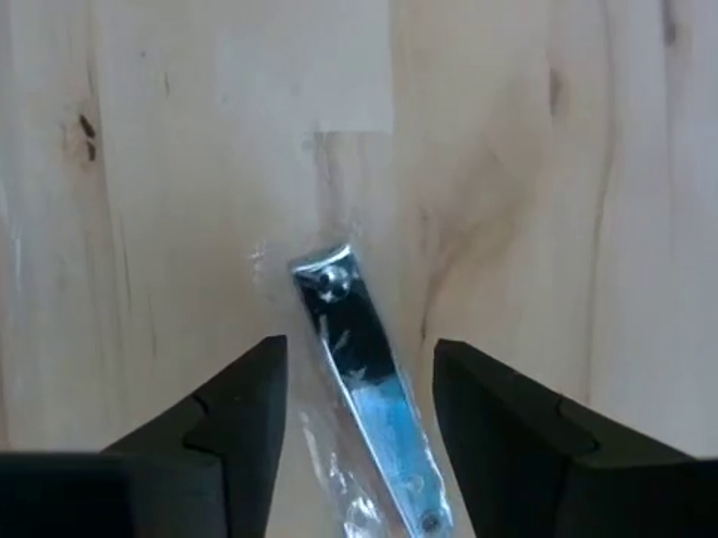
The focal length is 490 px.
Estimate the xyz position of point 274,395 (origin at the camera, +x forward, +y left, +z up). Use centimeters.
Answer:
(8.6, 1.5, -2.3)

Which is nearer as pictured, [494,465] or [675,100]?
[494,465]

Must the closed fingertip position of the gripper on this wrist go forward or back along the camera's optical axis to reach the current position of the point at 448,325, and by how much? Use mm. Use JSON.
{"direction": "forward", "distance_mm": 19}

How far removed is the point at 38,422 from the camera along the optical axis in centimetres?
10.5

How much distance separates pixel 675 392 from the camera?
146mm

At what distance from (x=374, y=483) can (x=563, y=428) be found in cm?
7.1

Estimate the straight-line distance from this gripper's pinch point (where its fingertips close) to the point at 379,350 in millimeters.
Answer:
15

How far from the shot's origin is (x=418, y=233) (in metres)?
0.13

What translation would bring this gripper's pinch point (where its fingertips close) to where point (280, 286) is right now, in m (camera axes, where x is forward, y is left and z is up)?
(0.008, 0.020, 0.015)

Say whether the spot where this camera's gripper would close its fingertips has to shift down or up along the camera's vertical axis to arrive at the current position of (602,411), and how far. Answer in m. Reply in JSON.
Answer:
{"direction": "down", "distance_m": 0.021}

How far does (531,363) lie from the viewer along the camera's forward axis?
13.5 cm

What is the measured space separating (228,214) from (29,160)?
46 mm

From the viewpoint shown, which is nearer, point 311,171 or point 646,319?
point 311,171

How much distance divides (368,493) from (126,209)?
3.65 inches

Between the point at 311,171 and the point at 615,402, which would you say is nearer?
the point at 311,171

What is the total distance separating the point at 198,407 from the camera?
0.07 meters

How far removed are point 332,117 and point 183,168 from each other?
0.04 meters

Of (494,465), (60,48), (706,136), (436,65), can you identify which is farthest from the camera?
(706,136)

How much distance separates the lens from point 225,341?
115 millimetres

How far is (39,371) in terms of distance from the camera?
10.5 centimetres

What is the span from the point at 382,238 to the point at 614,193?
6.7 centimetres

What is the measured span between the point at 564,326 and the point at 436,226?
46mm

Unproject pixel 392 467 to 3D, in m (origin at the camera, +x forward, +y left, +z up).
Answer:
(0.125, -0.008, -0.051)

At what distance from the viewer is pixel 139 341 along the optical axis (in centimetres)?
11.0

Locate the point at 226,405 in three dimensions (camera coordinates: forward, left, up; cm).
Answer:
(7.0, 2.0, -2.0)

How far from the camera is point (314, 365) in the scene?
0.12 m

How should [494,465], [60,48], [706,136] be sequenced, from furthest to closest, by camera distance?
[706,136], [60,48], [494,465]
